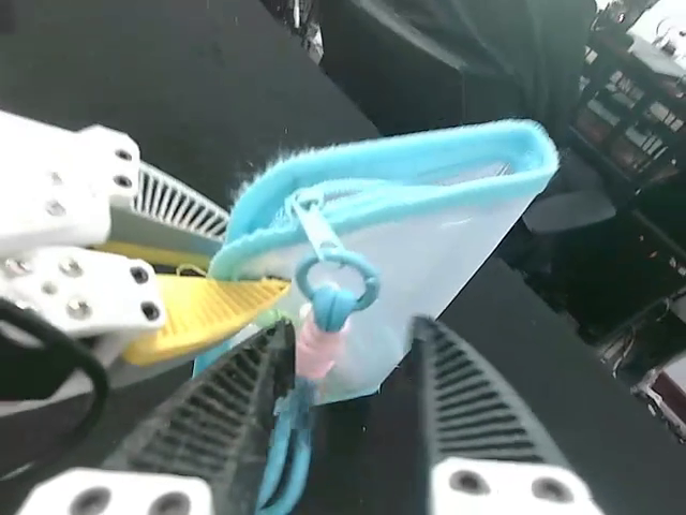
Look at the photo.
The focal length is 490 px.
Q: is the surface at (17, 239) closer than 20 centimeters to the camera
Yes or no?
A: Yes.
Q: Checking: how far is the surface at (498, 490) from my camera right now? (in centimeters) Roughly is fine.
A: Somewhere near 8 centimeters.
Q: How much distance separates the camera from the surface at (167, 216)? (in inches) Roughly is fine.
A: The depth is 7 inches.
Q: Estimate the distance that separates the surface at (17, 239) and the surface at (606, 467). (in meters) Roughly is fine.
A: roughly 0.42 meters
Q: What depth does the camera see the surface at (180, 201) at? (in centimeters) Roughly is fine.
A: Looks like 18 centimeters.
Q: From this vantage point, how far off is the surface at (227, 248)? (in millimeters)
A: Roughly 175 millimeters from the viewpoint.
